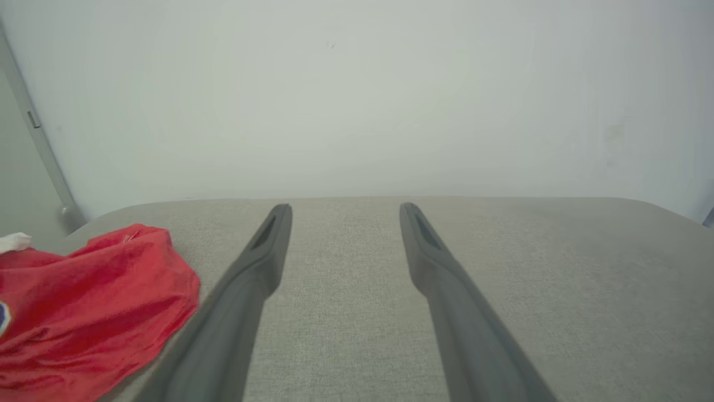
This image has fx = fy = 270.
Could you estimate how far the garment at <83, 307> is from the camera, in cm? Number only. 20.5
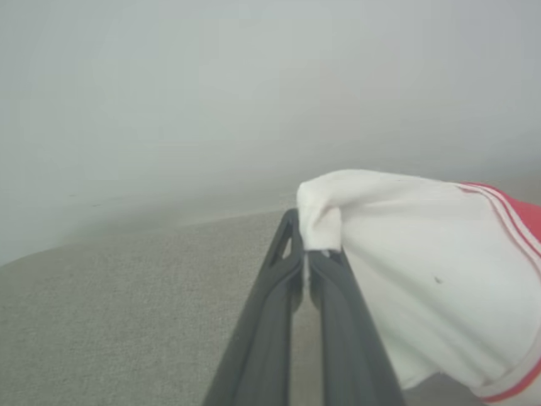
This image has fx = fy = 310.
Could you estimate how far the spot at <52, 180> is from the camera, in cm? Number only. 54.9
